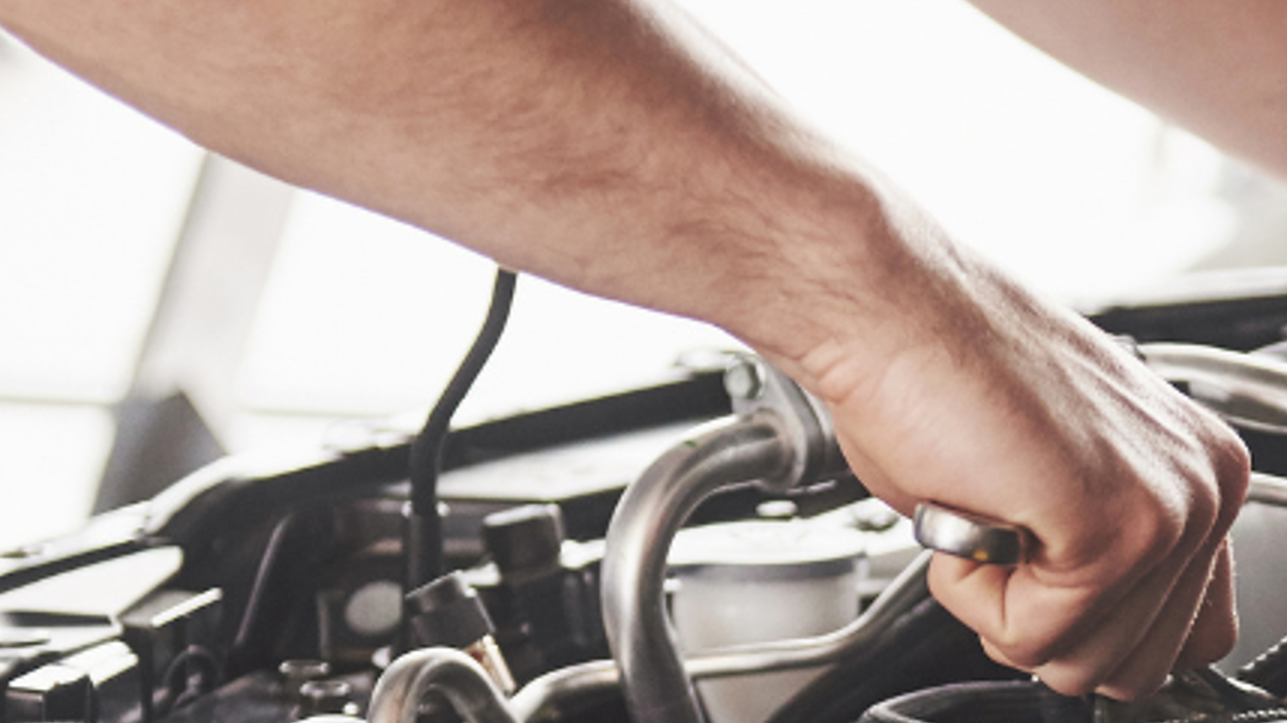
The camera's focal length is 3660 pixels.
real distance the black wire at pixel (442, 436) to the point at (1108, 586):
25.8 cm
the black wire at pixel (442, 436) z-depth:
101.0 cm
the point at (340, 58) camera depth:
76.9 cm
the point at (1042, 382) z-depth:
83.0 cm
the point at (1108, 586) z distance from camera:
83.2 cm
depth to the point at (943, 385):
82.0 cm
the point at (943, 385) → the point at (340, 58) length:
15.0 cm
